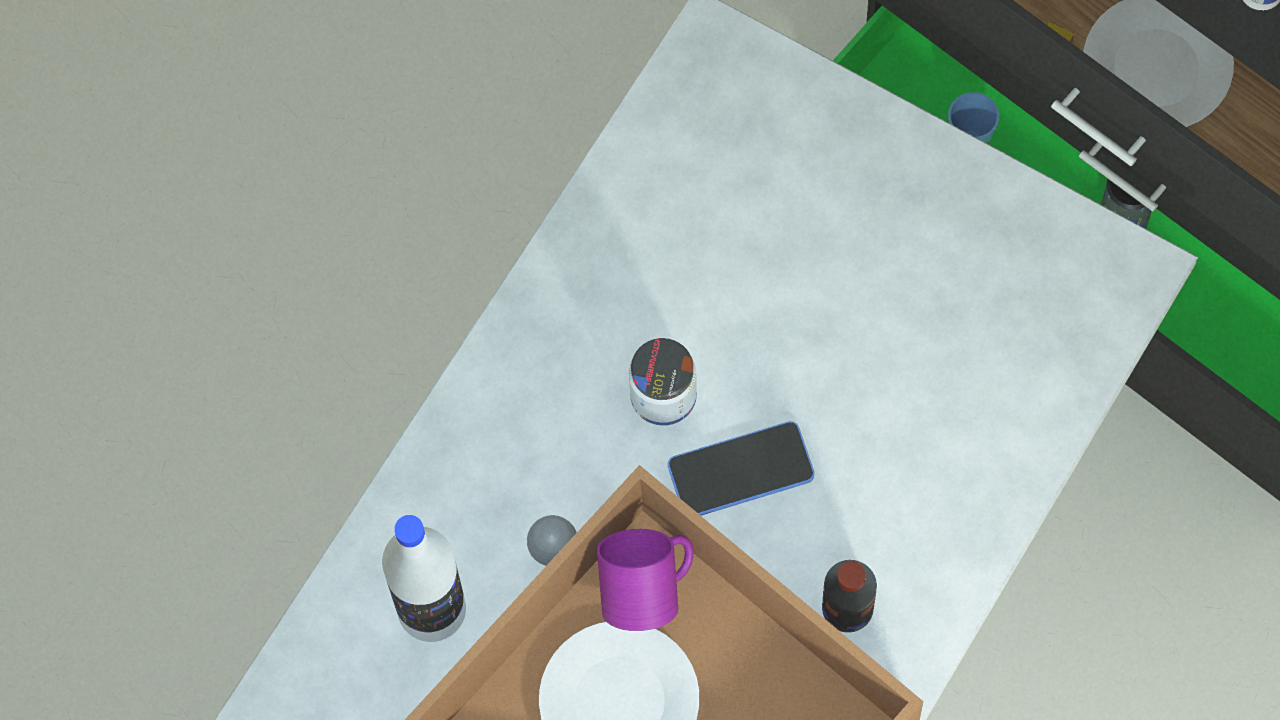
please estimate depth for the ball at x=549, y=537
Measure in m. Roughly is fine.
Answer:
3.9
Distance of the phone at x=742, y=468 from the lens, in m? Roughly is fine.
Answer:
4.0
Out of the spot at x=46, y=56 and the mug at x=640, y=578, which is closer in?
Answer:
mug at x=640, y=578
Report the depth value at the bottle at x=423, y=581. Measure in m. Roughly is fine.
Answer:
3.7
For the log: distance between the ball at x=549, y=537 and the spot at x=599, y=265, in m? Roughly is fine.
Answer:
0.3
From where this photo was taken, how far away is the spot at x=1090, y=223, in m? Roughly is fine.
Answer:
4.1
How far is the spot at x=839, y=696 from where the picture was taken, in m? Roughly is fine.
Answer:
3.9
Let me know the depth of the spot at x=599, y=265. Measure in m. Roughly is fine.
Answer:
4.1
